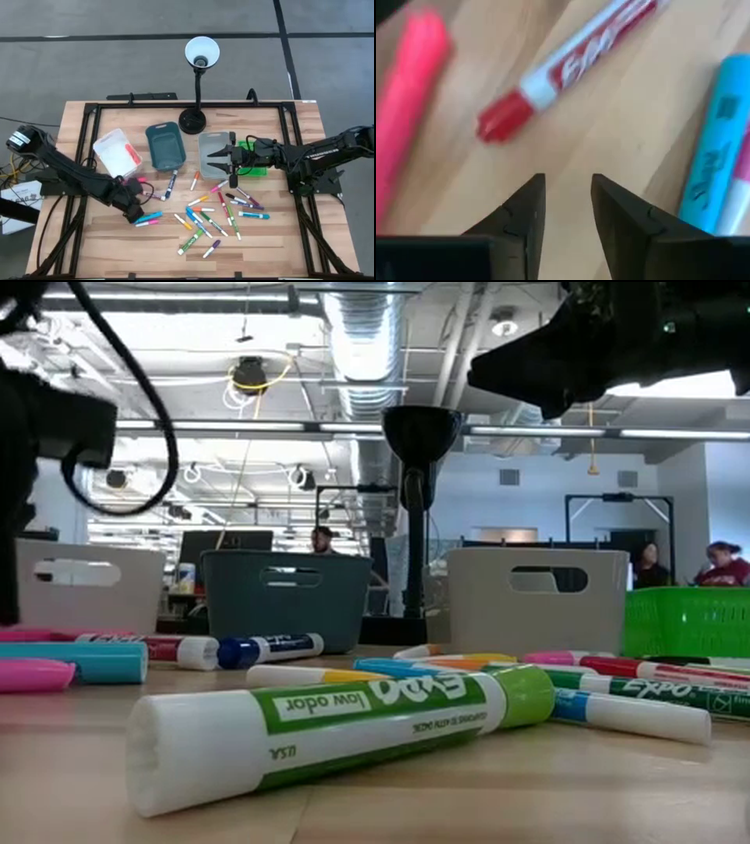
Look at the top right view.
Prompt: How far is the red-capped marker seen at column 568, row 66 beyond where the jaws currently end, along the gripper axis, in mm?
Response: 32 millimeters along the approach axis.

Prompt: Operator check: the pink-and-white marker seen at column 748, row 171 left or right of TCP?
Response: Right!

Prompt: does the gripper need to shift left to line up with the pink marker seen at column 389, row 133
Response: Yep.

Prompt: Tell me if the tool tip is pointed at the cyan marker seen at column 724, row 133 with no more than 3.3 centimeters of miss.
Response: Nope.

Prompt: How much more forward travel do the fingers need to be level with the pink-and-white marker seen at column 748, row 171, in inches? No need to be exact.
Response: About 1 inch along the axis.

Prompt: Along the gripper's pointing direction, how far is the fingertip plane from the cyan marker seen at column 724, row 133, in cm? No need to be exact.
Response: Approx. 2 centimeters.

